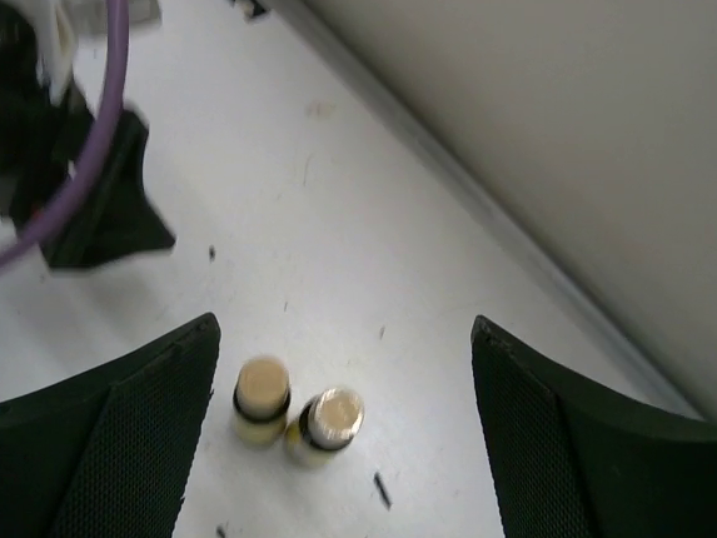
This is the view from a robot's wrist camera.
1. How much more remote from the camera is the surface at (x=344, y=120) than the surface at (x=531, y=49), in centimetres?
11.6 centimeters
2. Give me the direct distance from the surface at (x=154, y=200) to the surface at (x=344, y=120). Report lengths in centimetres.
22.5 centimeters
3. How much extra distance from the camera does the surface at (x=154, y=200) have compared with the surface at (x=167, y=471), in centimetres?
36.1 centimeters
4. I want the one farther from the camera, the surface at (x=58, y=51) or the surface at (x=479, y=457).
The surface at (x=479, y=457)
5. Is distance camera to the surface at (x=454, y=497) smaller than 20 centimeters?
No
